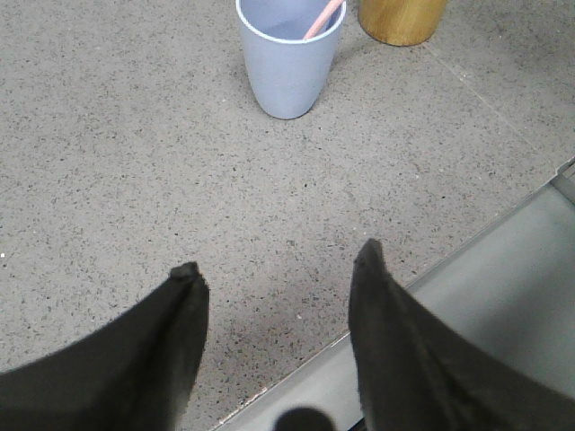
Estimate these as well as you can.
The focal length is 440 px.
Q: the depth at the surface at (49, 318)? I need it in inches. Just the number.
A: 12.3
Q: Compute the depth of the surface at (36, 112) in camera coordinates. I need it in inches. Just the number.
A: 15.4
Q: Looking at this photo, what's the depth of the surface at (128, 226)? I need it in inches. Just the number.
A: 13.6
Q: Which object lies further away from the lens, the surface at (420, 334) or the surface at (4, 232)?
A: surface at (4, 232)
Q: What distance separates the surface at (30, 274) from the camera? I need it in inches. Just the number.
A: 12.9
